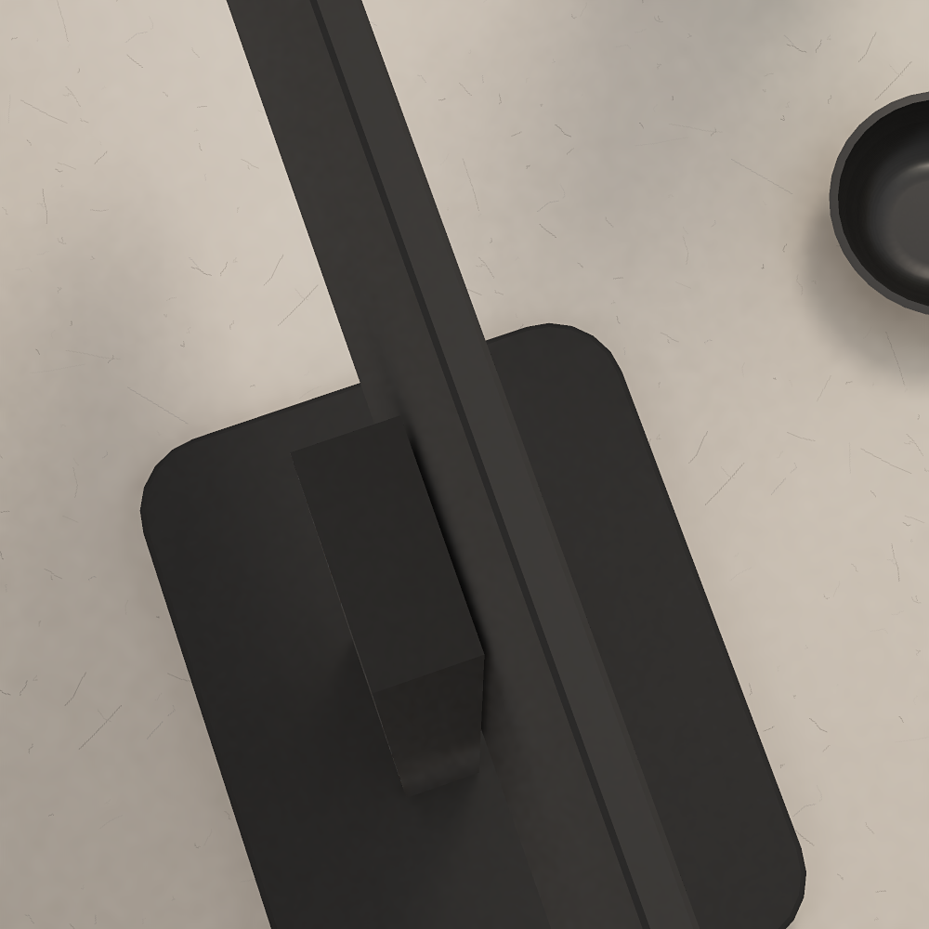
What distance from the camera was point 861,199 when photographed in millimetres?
793

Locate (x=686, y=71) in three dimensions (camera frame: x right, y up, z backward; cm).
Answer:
(7.9, 13.9, -81.3)

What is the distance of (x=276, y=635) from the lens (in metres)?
0.758

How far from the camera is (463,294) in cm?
36.2

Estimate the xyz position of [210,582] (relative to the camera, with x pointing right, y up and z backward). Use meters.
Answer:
(-0.084, -0.039, -0.762)

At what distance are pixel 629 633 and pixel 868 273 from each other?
0.145 m

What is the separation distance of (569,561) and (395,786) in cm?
9.4

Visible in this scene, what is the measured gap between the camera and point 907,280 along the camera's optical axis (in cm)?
78.9

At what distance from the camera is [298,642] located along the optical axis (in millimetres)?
758

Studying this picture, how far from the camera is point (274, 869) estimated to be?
74.1 cm

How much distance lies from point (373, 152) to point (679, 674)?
16.30 inches

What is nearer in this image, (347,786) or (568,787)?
(568,787)

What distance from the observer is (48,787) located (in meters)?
0.757

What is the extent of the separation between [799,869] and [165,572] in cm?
22.8

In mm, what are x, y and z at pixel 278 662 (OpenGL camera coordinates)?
(-61, -65, -756)

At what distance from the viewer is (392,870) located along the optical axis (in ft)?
2.432

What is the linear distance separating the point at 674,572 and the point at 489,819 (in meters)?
0.102

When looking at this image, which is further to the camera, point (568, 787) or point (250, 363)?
point (250, 363)

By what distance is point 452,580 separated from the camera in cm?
48.8

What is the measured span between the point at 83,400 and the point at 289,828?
0.163 m
